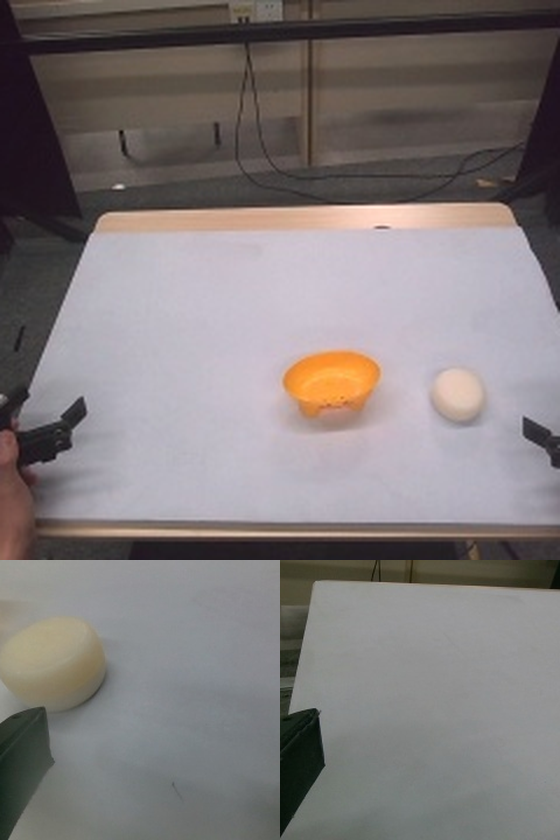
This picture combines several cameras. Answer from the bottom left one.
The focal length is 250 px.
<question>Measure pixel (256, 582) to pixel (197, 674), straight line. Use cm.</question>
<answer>roughly 12.8 centimetres</answer>
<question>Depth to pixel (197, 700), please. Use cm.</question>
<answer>roughly 15.4 centimetres</answer>
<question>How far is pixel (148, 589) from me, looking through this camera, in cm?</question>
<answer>roughly 25.1 centimetres</answer>
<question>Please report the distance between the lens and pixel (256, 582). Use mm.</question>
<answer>roughly 228 millimetres</answer>
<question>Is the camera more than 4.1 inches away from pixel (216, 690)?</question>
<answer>yes</answer>
